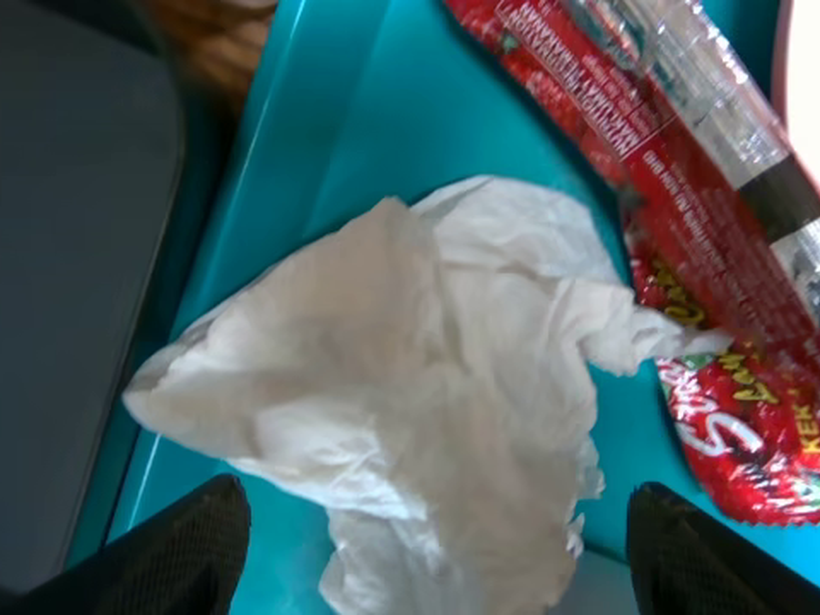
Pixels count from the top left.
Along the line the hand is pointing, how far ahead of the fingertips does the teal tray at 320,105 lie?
The teal tray at 320,105: 5.0 centimeters.

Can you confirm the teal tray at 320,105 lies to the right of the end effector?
no

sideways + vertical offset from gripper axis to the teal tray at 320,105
You'd move 2.4 centimeters left and 6.0 centimeters up.

